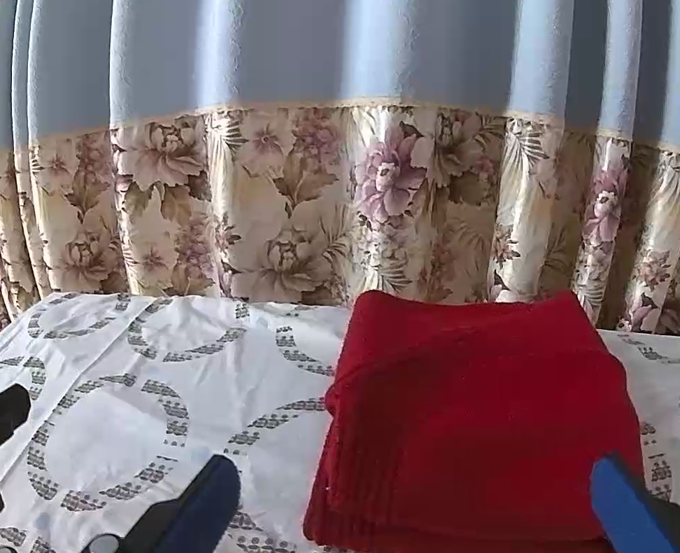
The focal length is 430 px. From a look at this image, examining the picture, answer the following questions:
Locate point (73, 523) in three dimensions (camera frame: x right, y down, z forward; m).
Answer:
(-0.206, 0.166, 0.232)

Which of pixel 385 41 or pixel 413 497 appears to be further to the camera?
pixel 385 41

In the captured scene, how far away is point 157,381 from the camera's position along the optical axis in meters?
0.395

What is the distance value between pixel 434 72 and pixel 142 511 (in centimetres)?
55.4

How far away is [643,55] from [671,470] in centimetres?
52.6

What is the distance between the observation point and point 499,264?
0.567m

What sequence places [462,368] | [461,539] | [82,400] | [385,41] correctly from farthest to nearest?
[385,41] → [82,400] → [462,368] → [461,539]

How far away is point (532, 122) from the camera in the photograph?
47.3 cm

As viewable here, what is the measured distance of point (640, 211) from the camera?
0.509m

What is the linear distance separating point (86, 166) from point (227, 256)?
39.9cm

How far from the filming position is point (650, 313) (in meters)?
0.518

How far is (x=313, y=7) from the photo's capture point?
52.5 cm

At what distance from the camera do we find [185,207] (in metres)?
0.733

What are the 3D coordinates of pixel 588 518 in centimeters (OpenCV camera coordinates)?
(13.1, 12.9, 17.6)

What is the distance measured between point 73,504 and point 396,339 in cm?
28.6

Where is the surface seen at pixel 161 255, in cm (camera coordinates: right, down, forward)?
(-32.9, -4.4, 74.0)

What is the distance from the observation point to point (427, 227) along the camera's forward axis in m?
0.591

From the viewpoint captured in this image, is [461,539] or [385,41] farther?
[385,41]

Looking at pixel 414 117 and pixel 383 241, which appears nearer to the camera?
pixel 414 117

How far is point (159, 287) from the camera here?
0.756 meters

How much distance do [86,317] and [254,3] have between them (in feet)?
1.570

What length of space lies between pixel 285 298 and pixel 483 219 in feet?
1.113

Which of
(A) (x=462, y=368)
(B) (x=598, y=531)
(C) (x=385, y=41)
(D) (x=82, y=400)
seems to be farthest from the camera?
(C) (x=385, y=41)
